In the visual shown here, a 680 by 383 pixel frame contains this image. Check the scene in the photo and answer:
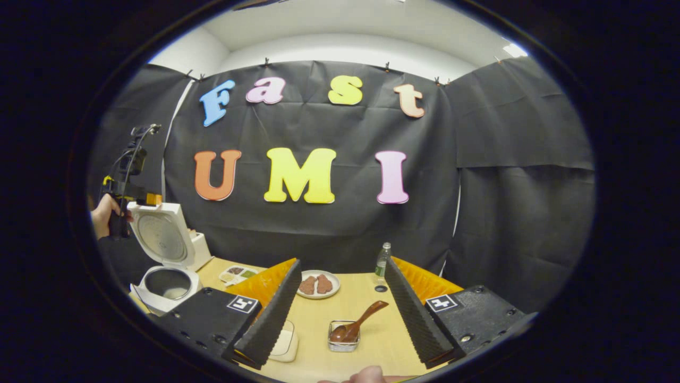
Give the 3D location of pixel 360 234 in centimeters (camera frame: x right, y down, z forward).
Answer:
(10.1, 23.0, 85.0)

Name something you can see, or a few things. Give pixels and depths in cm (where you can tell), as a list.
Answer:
- pale square container [281,343]
- small bottle [382,260]: 62.0 cm
- cooker [159,290]
- small clear holder [343,340]
- wooden spoon [366,316]: 28.4 cm
- compartment tray [239,274]: 58.7 cm

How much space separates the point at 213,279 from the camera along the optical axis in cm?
49.6

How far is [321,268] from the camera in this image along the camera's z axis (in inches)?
32.43

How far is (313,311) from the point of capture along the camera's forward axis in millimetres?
445

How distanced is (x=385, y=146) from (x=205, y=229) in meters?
1.160

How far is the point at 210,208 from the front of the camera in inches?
28.81

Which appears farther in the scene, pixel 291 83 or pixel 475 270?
pixel 291 83

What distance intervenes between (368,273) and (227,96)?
4.524 feet

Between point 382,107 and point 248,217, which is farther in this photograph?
point 382,107

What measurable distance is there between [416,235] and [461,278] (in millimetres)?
446

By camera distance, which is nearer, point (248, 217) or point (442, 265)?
point (248, 217)

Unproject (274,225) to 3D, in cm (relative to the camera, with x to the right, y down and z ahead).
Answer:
(-33.7, 17.5, 80.6)

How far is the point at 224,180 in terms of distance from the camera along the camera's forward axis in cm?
74.4

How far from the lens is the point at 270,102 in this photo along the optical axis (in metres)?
0.785

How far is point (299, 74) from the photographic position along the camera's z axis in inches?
32.07

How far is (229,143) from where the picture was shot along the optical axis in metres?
0.738

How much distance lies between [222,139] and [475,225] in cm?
149.8
